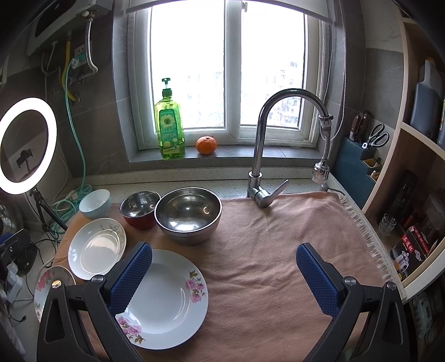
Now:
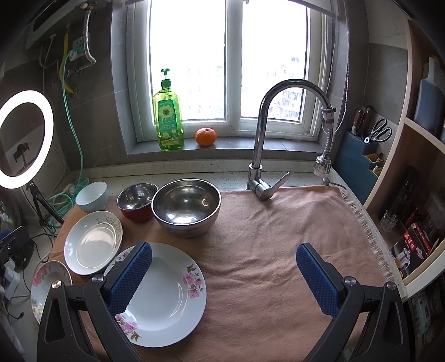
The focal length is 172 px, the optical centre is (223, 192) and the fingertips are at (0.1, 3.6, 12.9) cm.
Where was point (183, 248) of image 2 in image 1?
[185, 255]
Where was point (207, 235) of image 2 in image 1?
[209, 242]
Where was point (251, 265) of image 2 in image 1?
[251, 271]
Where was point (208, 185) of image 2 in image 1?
[209, 193]
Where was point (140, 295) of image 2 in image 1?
[142, 298]
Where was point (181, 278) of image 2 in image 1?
[183, 283]
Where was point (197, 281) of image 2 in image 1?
[199, 286]
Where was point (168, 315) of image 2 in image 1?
[172, 318]
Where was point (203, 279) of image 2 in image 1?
[205, 284]
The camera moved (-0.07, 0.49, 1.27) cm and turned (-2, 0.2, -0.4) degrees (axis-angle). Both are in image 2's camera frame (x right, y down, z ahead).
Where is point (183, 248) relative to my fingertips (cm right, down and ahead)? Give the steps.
In image 1: (185, 255)
Lens distortion: small
With the camera's turn undone = (185, 255) rotated by (2, -0.2, 0.4) degrees = (184, 248)
Disparity in x = 184 - 183 = 1 px, too small to triangulate
Depth ≈ 33.2 cm
Right of the camera ≈ -8.2 cm
Down from the camera ≈ 11.4 cm
Offset = (right, down, depth) - fingertips = (-8.2, 11.4, 33.2) - (0.1, 3.6, 12.9) = (-8.3, 7.8, 20.3) cm
Between the fingers? no
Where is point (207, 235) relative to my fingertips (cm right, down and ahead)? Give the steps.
In image 1: (209, 242)
Lens distortion: small
With the camera's turn undone = (209, 242) rotated by (2, -0.2, 0.4) degrees = (208, 235)
Disparity in x = 208 - 207 = 1 px, too small to triangulate
Depth ≈ 36.0 cm
Right of the camera = (x - centre x) × depth / focal length = (207 - 223) × 36.0 / 172 = -3.3 cm
Down from the camera = (y - centre y) × depth / focal length = (235 - 192) × 36.0 / 172 = 9.0 cm
Offset = (right, down, depth) - fingertips = (-3.3, 9.0, 36.0) - (0.1, 3.6, 12.9) = (-3.4, 5.4, 23.1) cm
Between the fingers? no
